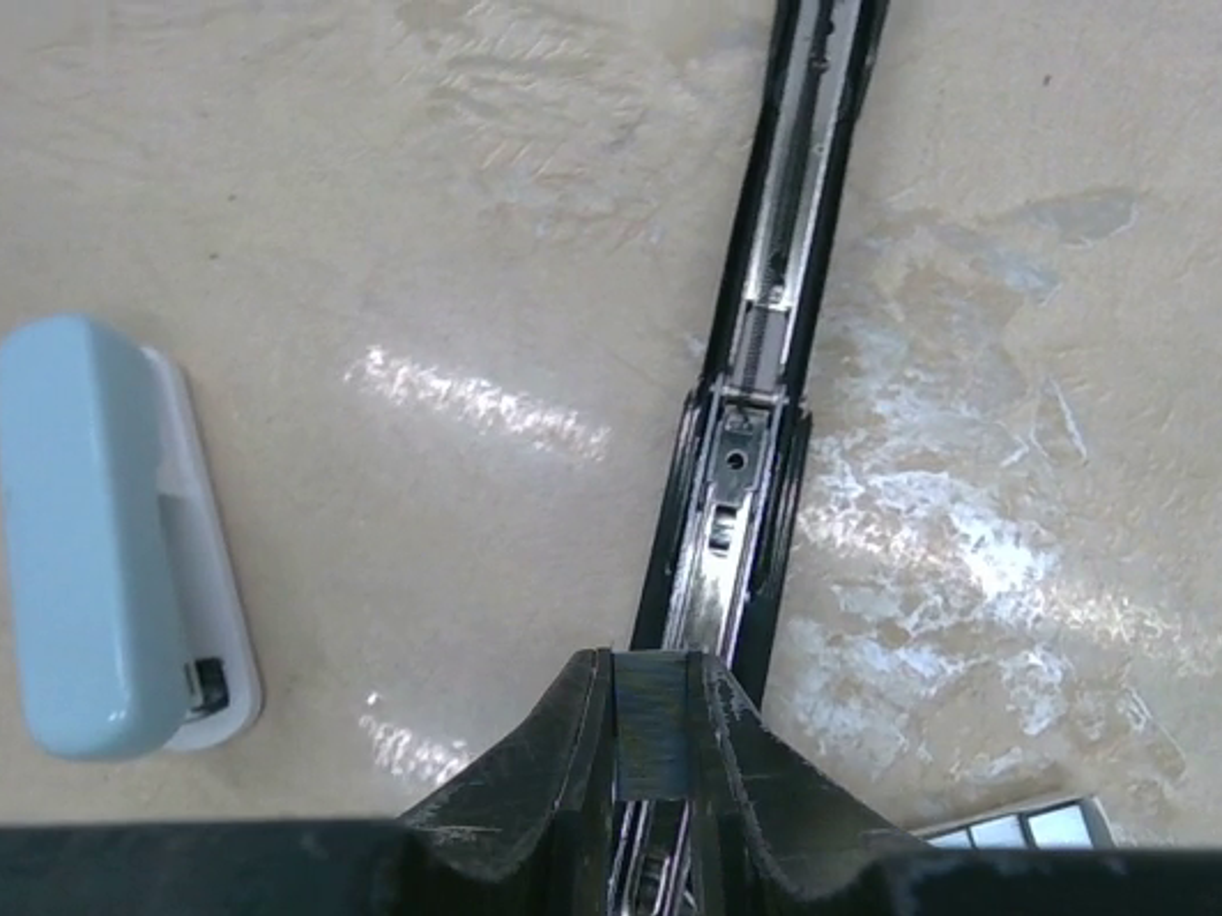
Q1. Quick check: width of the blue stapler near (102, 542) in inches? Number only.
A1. 1.9

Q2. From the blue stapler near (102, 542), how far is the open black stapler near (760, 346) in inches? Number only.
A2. 5.9

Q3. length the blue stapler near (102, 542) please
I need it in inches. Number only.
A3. 4.0

